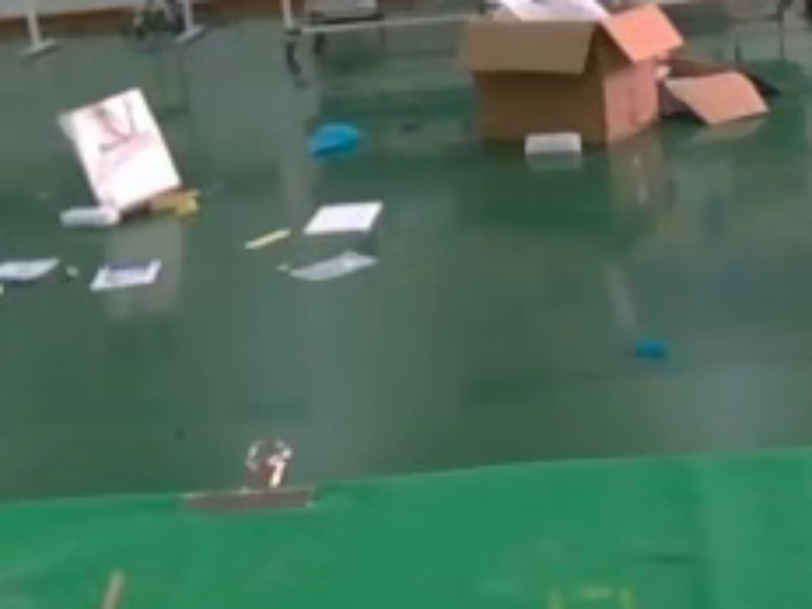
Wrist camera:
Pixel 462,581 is 0.0 cm above the tabletop.
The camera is 34.5 cm above the tabletop.
